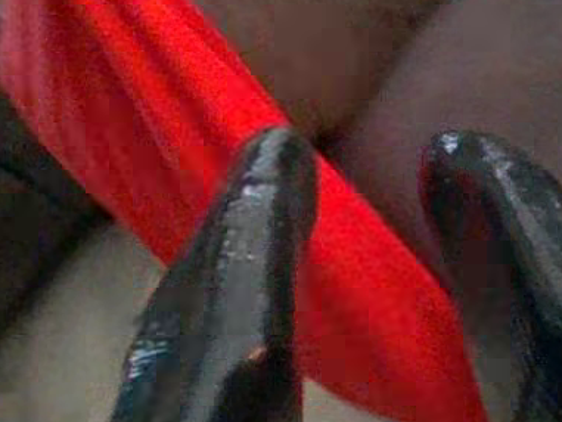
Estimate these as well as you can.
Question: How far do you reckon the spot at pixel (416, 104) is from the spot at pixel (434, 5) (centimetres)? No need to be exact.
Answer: About 9 cm

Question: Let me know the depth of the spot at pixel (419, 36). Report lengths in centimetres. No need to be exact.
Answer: About 41 cm

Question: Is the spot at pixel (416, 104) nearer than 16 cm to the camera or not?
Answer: No

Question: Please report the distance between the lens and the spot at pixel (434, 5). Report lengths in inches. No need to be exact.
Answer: About 16 in

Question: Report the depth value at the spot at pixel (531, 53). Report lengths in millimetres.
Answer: About 350 mm

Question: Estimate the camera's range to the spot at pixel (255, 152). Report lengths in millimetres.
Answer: About 86 mm

